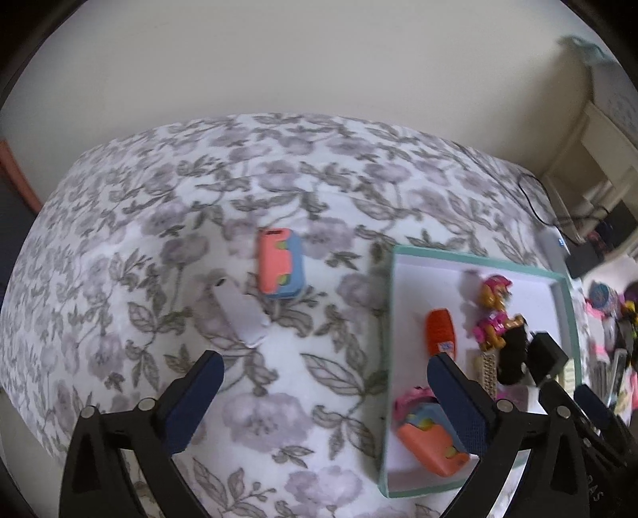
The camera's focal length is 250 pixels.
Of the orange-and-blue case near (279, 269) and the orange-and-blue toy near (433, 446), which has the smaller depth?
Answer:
orange-and-blue toy
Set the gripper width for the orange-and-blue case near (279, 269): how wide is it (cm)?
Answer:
4.3
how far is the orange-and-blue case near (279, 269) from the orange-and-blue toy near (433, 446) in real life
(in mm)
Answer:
202
